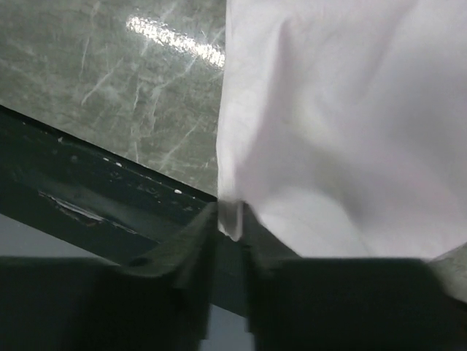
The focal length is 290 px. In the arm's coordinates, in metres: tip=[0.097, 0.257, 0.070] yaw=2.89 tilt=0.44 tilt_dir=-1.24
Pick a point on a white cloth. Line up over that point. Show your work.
White cloth: at (343, 137)
Spot straight below the gripper: (250, 168)
Gap right in the picture ~ 0.056 m
Gap up in the picture ~ 0.024 m
Picture right, in the arm's axes = (cos(yaw), sin(yaw)) = (cos(2.89), sin(2.89)) = (-0.969, 0.249)
Picture up, in the arm's axes = (-sin(yaw), cos(yaw)) = (-0.249, -0.969)
Move = gap right * picture right + gap up * picture up = 0.056 * (-0.969, 0.249) + 0.024 * (-0.249, -0.969) = (-0.060, -0.009) m
Target = tip + move = (0.097, 0.257) + (-0.060, -0.009) = (0.037, 0.248) m
Length of the move = sqrt((-0.060)**2 + (-0.009)**2) = 0.061 m
Lined up before moving (within 0.02 m)? 0.061 >= 0.02, so no
